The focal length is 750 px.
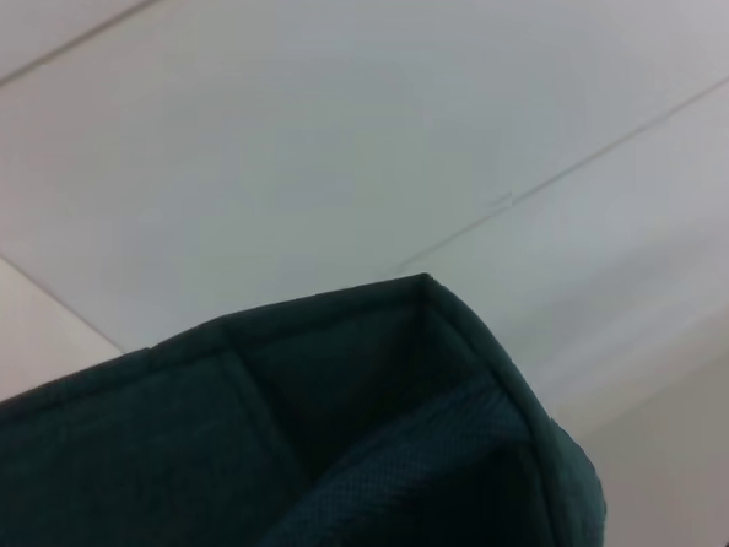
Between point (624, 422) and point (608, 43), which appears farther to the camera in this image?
point (624, 422)

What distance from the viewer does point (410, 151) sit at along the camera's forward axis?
0.581m

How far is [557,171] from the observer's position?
0.713m

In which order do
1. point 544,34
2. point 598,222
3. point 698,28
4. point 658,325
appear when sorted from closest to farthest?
point 544,34 → point 698,28 → point 598,222 → point 658,325

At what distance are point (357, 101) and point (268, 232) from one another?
0.426ft

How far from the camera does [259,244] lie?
1.916 ft

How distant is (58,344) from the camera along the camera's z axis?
0.496 metres

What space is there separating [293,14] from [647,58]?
1.128 ft

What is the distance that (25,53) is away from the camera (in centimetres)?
37.4

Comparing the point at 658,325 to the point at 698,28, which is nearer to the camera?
the point at 698,28

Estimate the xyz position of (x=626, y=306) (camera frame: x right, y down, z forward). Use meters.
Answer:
(0.382, 0.048, 1.109)

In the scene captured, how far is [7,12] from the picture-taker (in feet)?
1.160

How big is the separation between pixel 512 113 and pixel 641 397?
4.086 ft

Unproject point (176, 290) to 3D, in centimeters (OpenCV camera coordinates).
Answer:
(-14.7, 1.3, 58.2)

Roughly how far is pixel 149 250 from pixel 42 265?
0.071m

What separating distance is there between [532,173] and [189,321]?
33.6cm

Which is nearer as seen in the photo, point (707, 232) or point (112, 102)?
point (112, 102)

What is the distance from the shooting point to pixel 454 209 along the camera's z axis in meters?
0.680

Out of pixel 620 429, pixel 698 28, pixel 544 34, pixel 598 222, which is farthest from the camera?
pixel 620 429

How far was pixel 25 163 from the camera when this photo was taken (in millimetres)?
425

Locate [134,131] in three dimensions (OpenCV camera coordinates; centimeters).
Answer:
(-13.6, -8.4, 44.2)

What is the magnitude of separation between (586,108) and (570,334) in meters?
0.508

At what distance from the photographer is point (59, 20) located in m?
0.369
